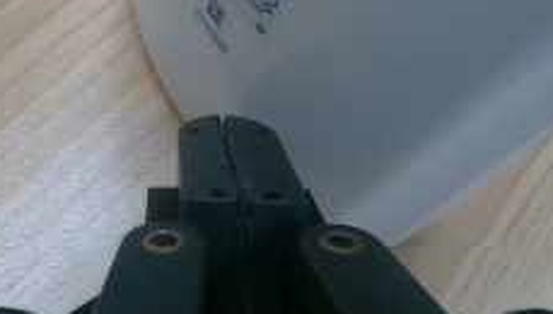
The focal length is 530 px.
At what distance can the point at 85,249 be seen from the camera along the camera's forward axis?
0.361ft

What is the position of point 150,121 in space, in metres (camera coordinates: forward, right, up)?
(0.127, -0.031, 0.009)

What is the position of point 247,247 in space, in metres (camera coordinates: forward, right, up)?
(0.082, -0.005, -0.014)

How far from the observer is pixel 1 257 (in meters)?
0.104

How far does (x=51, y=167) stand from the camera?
11.5 cm

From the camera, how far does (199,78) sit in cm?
10.7

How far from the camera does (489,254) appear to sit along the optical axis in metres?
0.140

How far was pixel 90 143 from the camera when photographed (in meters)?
0.120

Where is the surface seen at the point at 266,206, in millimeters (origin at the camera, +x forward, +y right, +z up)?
(81, -2, -8)

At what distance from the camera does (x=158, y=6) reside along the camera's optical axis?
4.87 inches

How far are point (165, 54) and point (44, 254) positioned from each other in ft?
0.183

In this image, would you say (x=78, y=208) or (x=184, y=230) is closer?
(x=184, y=230)

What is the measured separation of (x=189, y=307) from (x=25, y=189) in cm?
6.9

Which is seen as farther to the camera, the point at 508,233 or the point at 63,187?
the point at 508,233

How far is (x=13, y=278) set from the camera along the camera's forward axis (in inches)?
4.05

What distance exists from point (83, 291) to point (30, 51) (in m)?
0.062

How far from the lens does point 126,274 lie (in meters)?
0.065

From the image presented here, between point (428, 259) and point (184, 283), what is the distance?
0.279 feet

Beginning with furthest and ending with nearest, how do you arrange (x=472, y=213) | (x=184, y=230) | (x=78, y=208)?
(x=472, y=213) → (x=78, y=208) → (x=184, y=230)

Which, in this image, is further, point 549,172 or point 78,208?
point 549,172

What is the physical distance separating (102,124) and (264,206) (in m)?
0.060

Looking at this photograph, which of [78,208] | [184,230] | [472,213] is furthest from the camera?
[472,213]

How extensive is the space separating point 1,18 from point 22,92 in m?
0.023
